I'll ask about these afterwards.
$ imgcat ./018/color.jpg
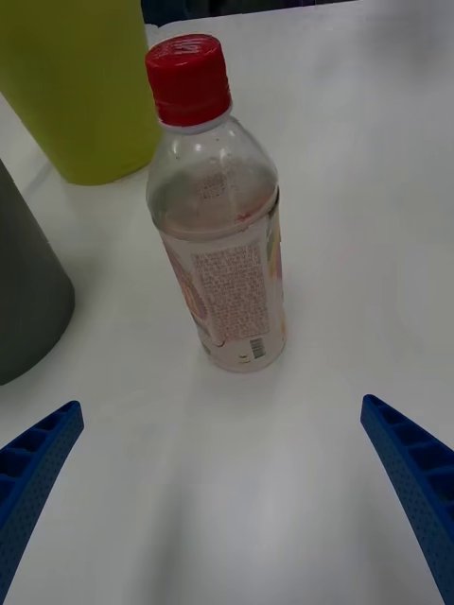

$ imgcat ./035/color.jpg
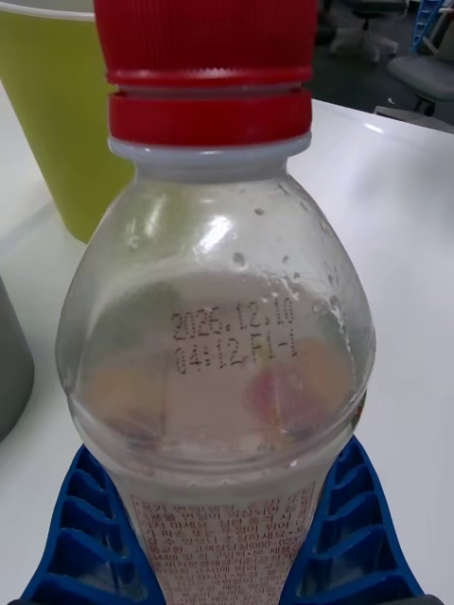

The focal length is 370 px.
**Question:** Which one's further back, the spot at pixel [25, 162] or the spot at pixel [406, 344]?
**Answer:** the spot at pixel [25, 162]

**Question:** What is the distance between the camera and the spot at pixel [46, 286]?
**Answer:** 389 millimeters

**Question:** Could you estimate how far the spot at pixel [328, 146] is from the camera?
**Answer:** 623 millimeters

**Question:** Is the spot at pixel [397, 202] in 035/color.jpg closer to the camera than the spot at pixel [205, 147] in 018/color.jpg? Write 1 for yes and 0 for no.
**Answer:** 0

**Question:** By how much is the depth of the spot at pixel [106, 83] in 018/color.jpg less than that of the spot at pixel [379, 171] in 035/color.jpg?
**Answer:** 199 millimeters

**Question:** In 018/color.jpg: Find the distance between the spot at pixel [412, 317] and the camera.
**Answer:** 293 millimeters

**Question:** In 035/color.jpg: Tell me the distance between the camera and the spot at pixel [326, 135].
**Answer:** 645 millimeters

